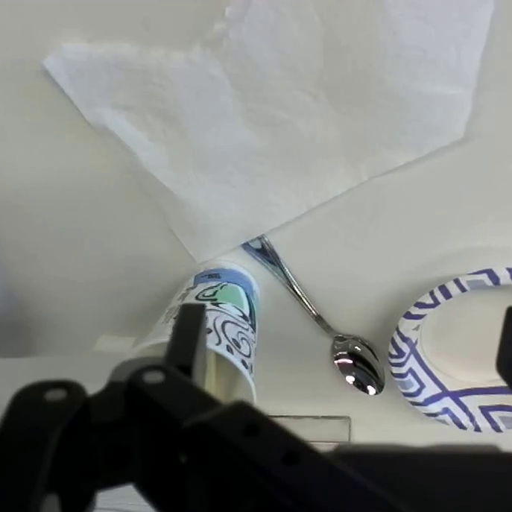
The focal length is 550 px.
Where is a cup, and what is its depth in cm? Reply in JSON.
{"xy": [233, 320], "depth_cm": 36.0}
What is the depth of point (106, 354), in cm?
49.7
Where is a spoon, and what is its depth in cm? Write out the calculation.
Pixel: (358, 364)
Edges: (260, 236), (381, 392)
Apparent span = √((381 - 260)² + (392 - 236)²) = 197 px
Real span ≈ 16.1 cm
Distance from the camera = focal length · real span / apparent span = 550 · 16.1 / 197 = 44.9 cm
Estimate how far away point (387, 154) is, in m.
0.357
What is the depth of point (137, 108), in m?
0.368
